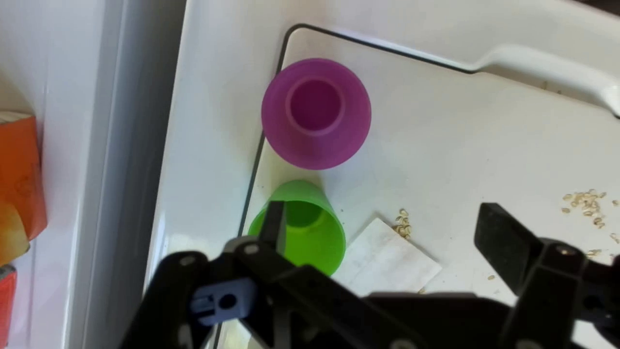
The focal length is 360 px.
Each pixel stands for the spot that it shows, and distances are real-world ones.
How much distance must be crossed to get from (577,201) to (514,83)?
0.15 meters

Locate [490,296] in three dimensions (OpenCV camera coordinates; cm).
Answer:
(20.3, 13.8, 40.7)

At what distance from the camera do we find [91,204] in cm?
35.7

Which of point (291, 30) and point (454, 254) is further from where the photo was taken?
point (454, 254)

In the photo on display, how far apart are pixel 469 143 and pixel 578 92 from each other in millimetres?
121

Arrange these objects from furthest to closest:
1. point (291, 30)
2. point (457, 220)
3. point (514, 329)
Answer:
point (457, 220) > point (291, 30) > point (514, 329)

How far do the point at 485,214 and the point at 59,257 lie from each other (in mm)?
390

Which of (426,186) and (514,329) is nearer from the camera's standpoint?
(514,329)

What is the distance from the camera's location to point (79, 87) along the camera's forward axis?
30.8 cm

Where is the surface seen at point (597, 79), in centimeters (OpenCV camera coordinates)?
(27.6, -9.3, 34.5)

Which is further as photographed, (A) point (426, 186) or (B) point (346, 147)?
(A) point (426, 186)

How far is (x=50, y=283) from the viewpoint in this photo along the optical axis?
36.3cm

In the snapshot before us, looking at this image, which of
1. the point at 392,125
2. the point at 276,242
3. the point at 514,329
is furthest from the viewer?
the point at 392,125

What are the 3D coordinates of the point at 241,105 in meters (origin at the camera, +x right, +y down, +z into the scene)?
(-0.065, -0.064, 0.325)

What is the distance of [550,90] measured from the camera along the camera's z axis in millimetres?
355

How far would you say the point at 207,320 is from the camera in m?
0.11

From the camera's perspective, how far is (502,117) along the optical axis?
13.63 inches

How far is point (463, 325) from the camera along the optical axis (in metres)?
0.09

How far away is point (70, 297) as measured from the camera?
1.220 feet

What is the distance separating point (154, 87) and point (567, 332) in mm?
456

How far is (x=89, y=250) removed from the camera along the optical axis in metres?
0.38

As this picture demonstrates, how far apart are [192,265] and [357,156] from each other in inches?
10.17

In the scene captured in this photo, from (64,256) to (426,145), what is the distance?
376 mm
